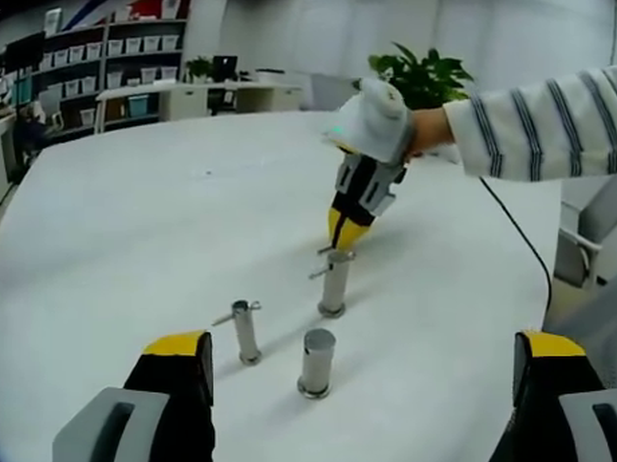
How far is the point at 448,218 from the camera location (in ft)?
1.529

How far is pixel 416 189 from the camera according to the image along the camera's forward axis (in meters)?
0.574

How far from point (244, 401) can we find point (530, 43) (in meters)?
2.783

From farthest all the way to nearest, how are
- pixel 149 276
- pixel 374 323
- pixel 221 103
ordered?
pixel 221 103
pixel 149 276
pixel 374 323

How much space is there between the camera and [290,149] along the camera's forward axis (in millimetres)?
724

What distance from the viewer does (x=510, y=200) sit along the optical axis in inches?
23.76

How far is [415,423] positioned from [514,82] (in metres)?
2.610

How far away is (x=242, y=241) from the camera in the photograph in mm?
356

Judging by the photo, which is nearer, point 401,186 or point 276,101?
point 401,186

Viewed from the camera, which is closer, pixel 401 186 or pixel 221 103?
pixel 401 186

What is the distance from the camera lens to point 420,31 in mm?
2183

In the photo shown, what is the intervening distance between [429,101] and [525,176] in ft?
2.072

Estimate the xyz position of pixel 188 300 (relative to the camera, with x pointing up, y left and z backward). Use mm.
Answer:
(-69, 121, -261)

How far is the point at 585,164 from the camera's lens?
0.195m

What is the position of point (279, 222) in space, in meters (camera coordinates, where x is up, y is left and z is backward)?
(0.011, 0.041, -0.404)

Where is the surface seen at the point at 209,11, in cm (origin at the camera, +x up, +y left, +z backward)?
(395.6, 205.6, -389.8)

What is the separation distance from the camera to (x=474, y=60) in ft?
6.200

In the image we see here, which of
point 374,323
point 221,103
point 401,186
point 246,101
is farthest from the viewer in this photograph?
point 221,103

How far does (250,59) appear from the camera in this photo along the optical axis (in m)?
4.648

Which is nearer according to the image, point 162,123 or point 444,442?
point 444,442

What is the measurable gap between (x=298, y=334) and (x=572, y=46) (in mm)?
2722

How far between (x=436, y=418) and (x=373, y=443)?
5.5 cm

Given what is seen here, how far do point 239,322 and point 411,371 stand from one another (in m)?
0.147
